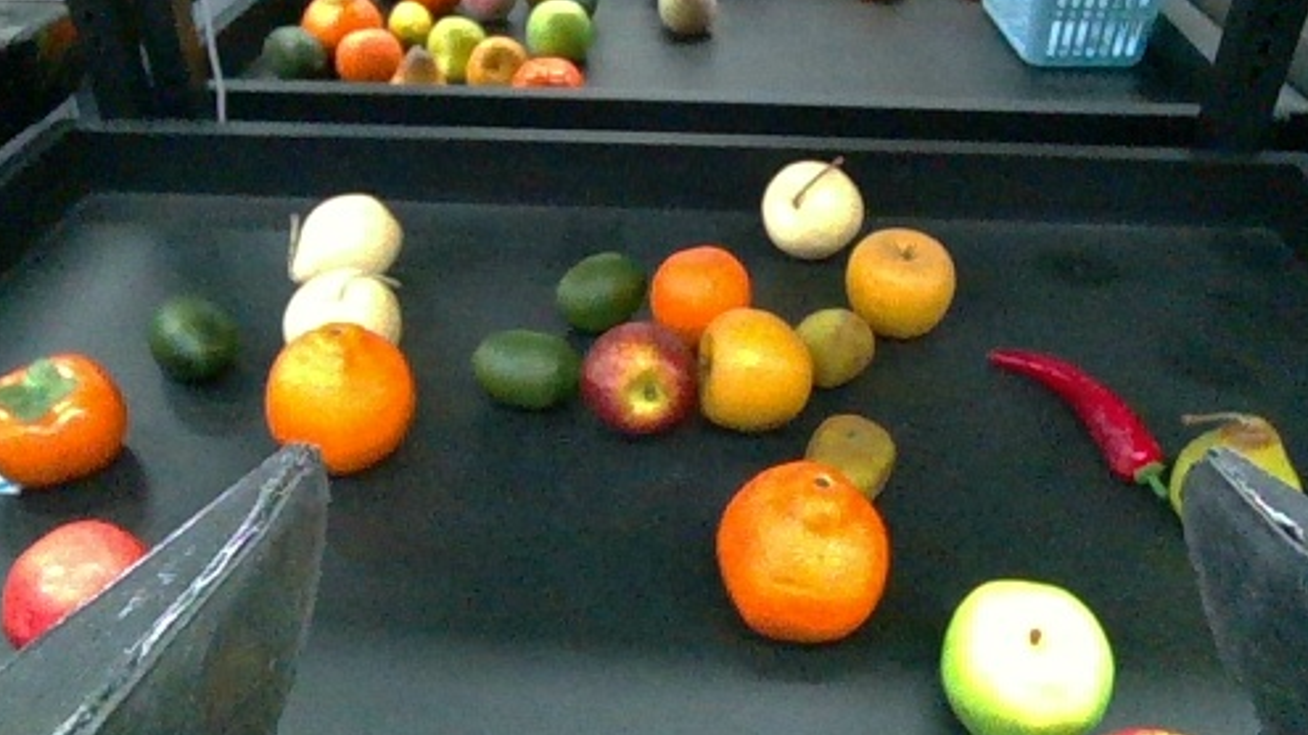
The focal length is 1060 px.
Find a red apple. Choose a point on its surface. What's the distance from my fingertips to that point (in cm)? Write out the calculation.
Where the fingertips would meet: pixel (743, 487), depth: about 10.0 cm
Red apple: pixel (640, 376), depth: about 71.6 cm
Ahead = object depth - fingertip depth = 71.6 - 10.0 = 61.6 cm
Right of the fingertips: about -2.2 cm
Down from the fingertips: about 6.3 cm
Distance = sqrt(ahead^2 + right^2 + down^2) = sqrt(61.6^2 + (-2.2)^2 + 6.3^2) = 62.0 cm
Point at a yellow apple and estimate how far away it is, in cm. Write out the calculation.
Position in the image: (897, 281)
Edges: (901, 228), (901, 339)
Size in pixels = 339 - 228 = 111 px
Physical size: about 9.2 cm
Distance from the camera = focal length * physical size / size in pixels = 1060 * 9.2 / 111 = 87.9 cm
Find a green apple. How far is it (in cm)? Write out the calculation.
Position in the image: (1026, 667)
Edges: (939, 668), (1116, 668)
Size in pixels = 1116 - 939 = 177 px
Physical size: about 8.7 cm
Distance from the camera = focal length * physical size / size in pixels = 1060 * 8.7 / 177 = 52.1 cm
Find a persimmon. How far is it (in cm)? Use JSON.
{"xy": [48, 416], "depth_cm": 67.1}
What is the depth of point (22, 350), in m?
0.830
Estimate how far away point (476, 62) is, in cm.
129.5
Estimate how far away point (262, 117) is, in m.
1.159
